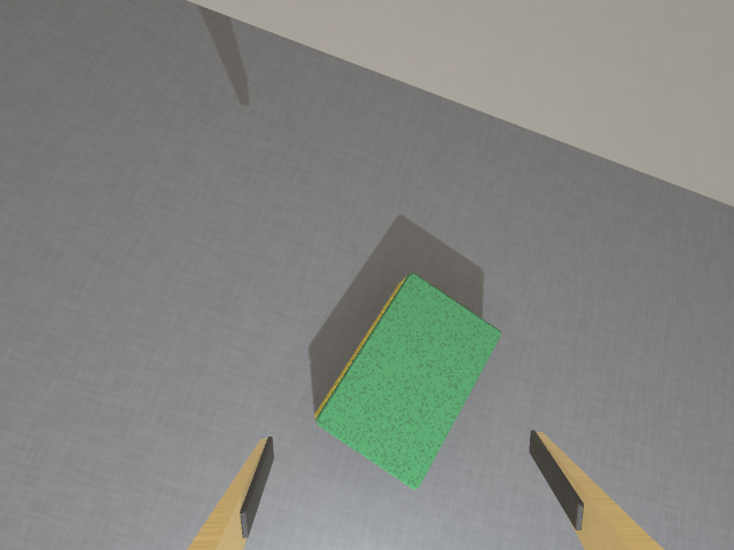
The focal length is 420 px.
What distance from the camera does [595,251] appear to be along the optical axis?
12.37 inches

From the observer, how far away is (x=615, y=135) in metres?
1.23

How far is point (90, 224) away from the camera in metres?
0.26

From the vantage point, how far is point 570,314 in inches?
11.80

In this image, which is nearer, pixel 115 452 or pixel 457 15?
pixel 115 452

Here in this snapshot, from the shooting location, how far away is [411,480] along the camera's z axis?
0.757 feet

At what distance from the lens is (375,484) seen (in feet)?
0.84

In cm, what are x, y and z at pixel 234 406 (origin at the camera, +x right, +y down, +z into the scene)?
(-7.9, 7.9, 25.3)

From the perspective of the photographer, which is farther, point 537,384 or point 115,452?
point 537,384

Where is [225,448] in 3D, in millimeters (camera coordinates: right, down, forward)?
(-83, 101, 247)

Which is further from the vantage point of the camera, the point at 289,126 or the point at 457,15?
the point at 457,15

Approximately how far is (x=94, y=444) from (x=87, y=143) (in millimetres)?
187

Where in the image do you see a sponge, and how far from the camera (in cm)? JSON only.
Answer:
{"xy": [408, 379], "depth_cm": 24.3}

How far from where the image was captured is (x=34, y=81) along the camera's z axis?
0.915 feet

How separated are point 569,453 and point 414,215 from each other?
18.8cm

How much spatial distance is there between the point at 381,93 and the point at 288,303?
172 mm

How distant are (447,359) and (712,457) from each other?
210 mm

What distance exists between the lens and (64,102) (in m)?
0.28
